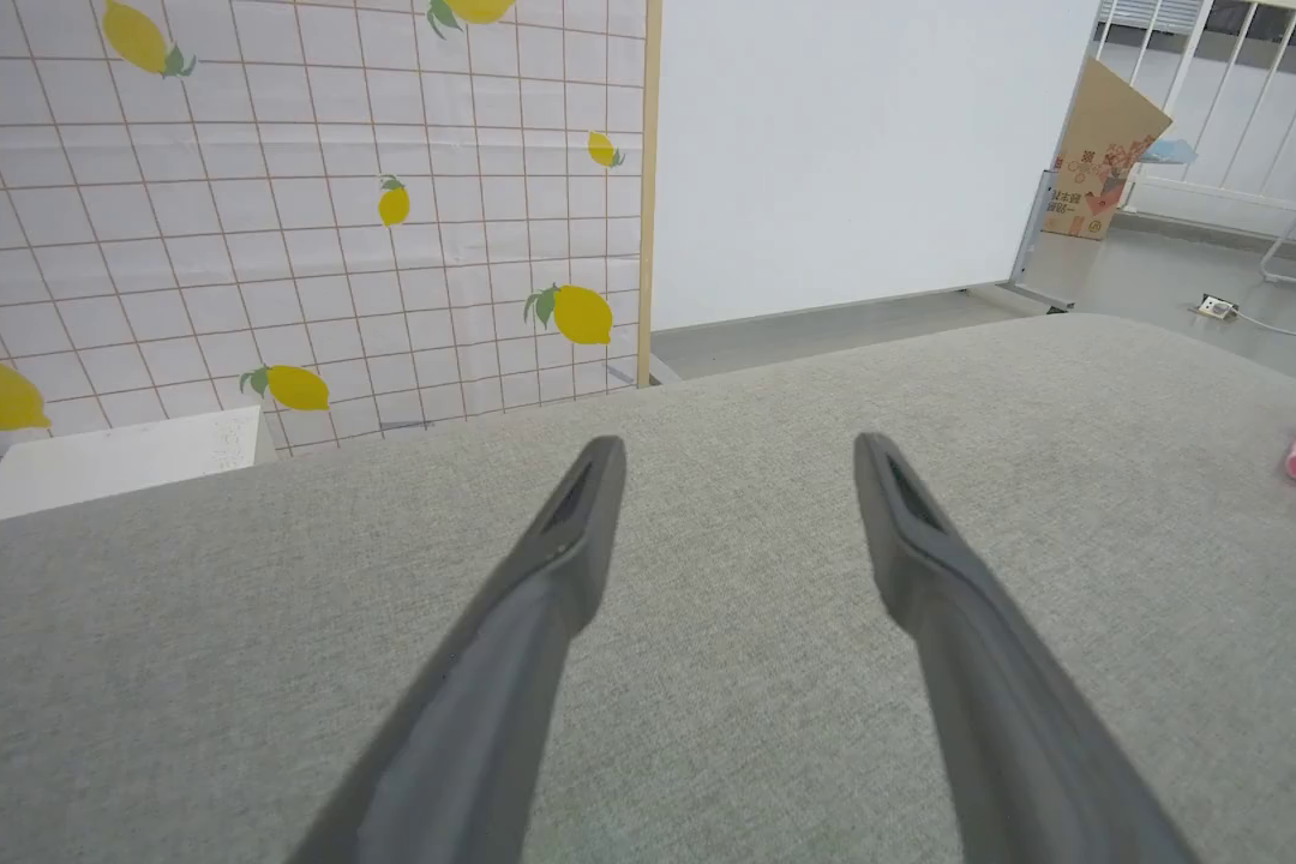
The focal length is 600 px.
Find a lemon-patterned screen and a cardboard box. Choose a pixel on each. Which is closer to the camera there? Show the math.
Lemon-patterned screen: pixel (247, 181), depth ≈ 49.6 cm
Cardboard box: pixel (1101, 157), depth ≈ 209.5 cm
Depths: 49.6 < 209.5
Closer: lemon-patterned screen
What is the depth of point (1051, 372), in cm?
38.2
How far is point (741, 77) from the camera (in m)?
0.828
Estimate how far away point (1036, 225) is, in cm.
132.2
